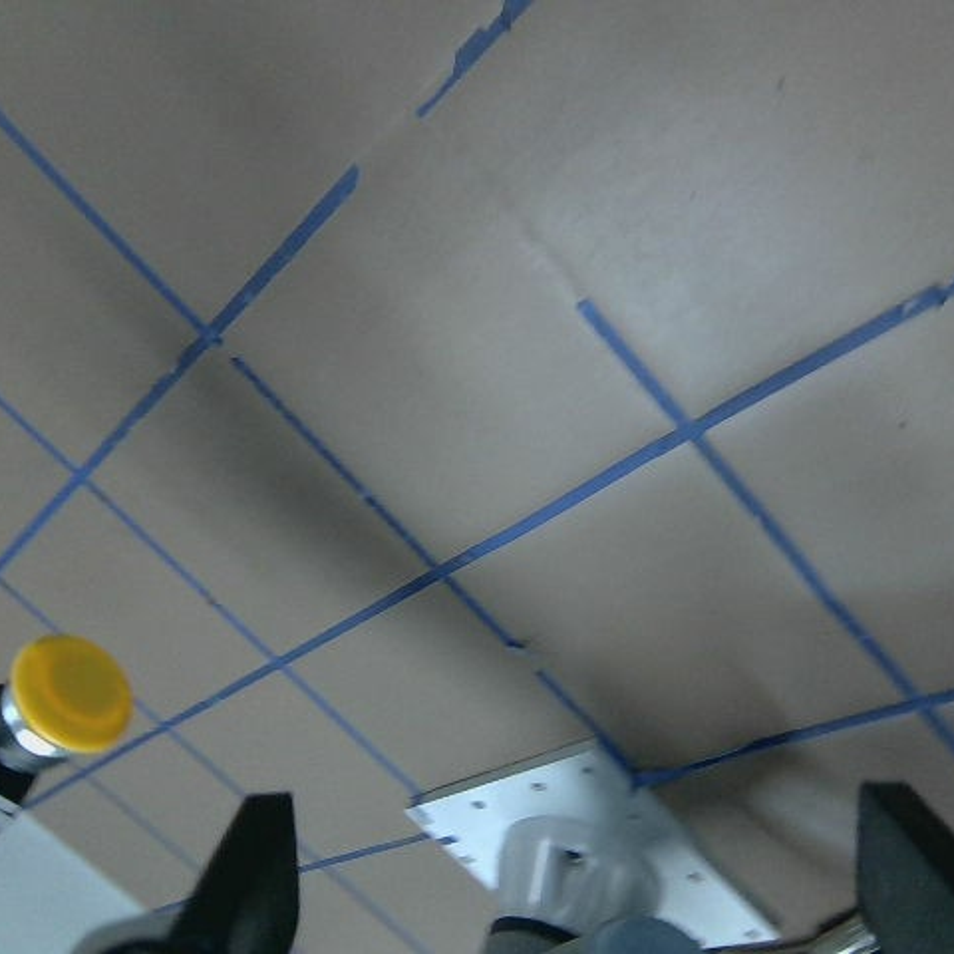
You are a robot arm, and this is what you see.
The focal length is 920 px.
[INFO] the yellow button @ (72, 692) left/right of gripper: left
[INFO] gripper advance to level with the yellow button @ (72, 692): 19.9 cm
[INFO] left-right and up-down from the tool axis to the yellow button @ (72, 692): 18.2 cm left, 5.0 cm down
